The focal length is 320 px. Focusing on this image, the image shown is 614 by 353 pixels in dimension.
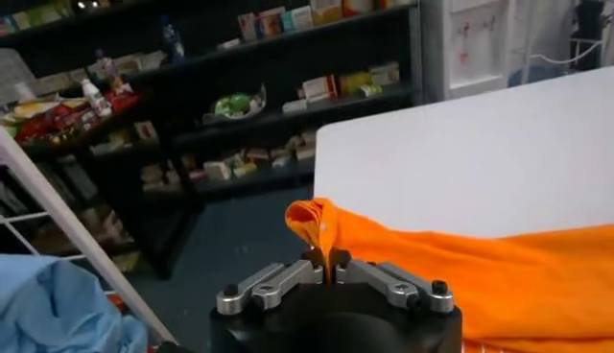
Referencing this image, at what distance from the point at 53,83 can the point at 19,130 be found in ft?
2.520

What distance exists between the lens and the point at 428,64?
5.093 ft

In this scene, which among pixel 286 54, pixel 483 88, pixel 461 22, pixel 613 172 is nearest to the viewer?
pixel 613 172

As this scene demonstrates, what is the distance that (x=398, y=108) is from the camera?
176.7 centimetres

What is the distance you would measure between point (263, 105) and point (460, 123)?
1.360 meters

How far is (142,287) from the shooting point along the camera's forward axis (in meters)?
1.577

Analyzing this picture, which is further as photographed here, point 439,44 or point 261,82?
point 261,82

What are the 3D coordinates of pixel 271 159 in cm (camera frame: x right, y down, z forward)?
(-22.4, -13.5, 196.6)

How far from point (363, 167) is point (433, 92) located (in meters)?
1.314

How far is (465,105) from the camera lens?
54.8 centimetres

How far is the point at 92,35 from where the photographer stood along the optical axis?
1.694 metres

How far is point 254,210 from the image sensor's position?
1.867 metres

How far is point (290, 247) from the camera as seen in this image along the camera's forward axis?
1559 millimetres

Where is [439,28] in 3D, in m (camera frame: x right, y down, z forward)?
(0.563, -0.650, 1.334)

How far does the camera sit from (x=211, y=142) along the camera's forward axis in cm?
201.0

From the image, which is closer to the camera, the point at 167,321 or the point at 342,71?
the point at 167,321

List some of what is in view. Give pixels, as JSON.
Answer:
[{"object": "orange fabric", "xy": [451, 273]}]

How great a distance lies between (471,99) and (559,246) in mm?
362
